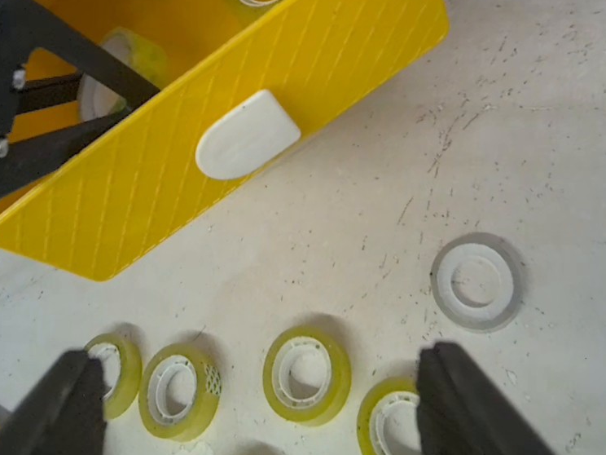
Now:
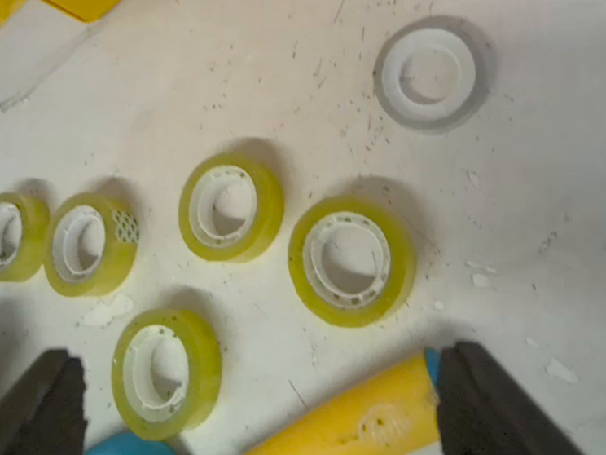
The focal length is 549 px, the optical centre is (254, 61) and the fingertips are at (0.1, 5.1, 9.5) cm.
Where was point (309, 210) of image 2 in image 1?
[375, 386]
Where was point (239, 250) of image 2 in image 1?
[314, 414]
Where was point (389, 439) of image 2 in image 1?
out of view
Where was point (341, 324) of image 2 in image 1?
out of view
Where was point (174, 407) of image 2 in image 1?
out of view
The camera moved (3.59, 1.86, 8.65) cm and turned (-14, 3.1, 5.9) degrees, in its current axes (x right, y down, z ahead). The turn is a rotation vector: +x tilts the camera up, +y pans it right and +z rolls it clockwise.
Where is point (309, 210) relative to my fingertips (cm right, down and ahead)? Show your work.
Same point in image 1: (375, 386)
Lens distortion: small
Corrected for the turn = (375, 386) rotated by (14, -3.1, -5.9) degrees = (356, 212)
Shift in x = 356 - 309 = 47 px
Pixels from centre = 356 - 254 = 102 px
Depth = (focal length · move right - pixels from centre · move ahead) / shift = (549 · 3.59 - 102 · 8.65) / 47 = (1970.91 - 882.3) / 47 = 1088.61 / 47 = 23.2 cm
Right of the camera ≈ 2.4 cm
Down from the camera ≈ 5.9 cm
From the fingertips = (right, down, depth) - fingertips = (2.4, 5.9, 23.2) - (0.1, 5.1, 9.5) = (2.3, 0.8, 13.7) cm
If I closed now, would that point be between the fingertips? no
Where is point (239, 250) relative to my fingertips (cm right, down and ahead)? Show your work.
Same point in image 1: (314, 414)
Lens distortion: small
Corrected for the turn = (314, 414) rotated by (14, -3.1, -5.9) degrees = (304, 241)
Shift in x = 304 - 239 = 65 px
Pixels from centre = 304 - 254 = 50 px
Depth = (focal length · move right - pixels from centre · move ahead) / shift = (549 · 3.59 - 50 · 8.65) / 65 = (1970.91 - 432.5) / 65 = 1538.41 / 65 = 23.7 cm
Right of the camera ≈ -0.6 cm
Down from the camera ≈ 7.6 cm
From the fingertips = (right, down, depth) - fingertips = (-0.6, 7.6, 23.7) - (0.1, 5.1, 9.5) = (-0.7, 2.5, 14.2) cm
If I closed now, would that point be between the fingertips? no
